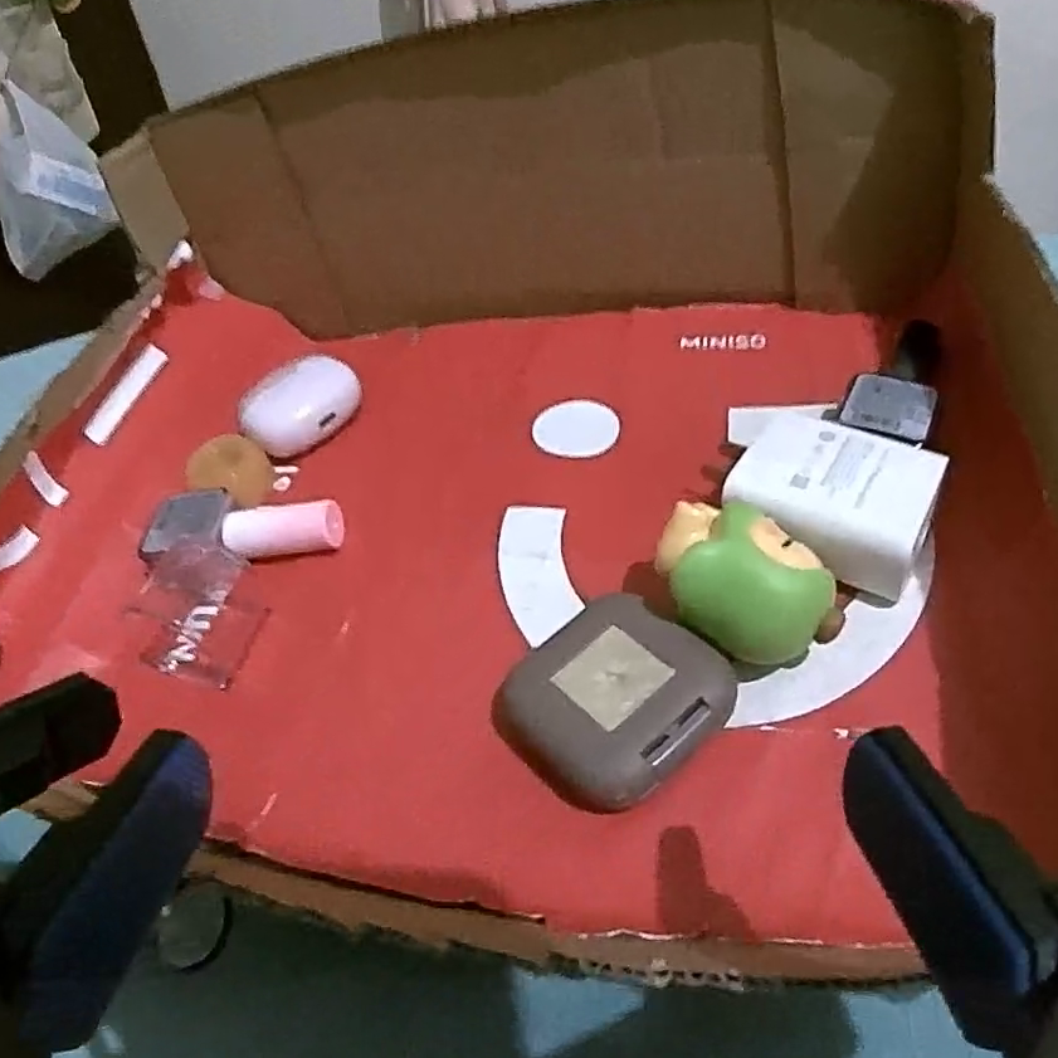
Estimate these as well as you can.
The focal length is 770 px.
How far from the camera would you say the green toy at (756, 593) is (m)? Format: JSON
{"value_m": 0.175}
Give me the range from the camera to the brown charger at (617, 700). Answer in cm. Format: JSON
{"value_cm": 18.0}
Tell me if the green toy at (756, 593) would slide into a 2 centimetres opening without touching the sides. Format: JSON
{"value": false}
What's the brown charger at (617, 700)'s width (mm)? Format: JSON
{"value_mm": 50}
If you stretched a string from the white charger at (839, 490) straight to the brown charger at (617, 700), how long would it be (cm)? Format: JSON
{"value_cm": 8.6}
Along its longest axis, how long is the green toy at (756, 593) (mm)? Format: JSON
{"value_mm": 48}
